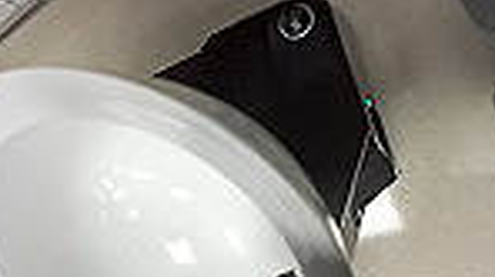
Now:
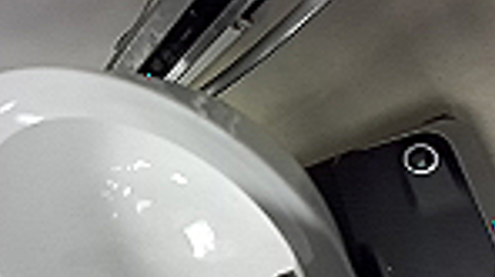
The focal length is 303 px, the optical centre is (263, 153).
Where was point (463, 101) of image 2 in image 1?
[348, 18]
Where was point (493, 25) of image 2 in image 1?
out of view
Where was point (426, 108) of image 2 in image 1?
hidden
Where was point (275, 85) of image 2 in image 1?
out of view
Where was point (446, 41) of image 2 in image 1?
out of view
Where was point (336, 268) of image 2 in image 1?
on the gripper
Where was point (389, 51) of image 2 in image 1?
out of view
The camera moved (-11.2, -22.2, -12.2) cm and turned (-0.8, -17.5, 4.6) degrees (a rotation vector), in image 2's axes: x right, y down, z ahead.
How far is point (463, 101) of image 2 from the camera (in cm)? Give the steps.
In image 1: (348, 18)
Lens distortion: small
Without the rotation = (348, 18) rotated by (0.8, 17.5, -4.6) degrees = (448, -18)
Disparity in y = -18 - 101 = -119 px
Pixels from centre = -18 - 153 = -171 px
Depth = (focal length · move down - pixels from centre · move ahead) / disparity = (303 · (-22.2) - (-171) · (-12.2)) / (-119) = (-6726.6 - 2086.2) / (-119) = -8812.8 / (-119) = 74.1 cm
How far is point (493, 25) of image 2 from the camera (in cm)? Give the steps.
In image 1: out of view, so can't triangulate
Depth by eye ≈ 69.0 cm
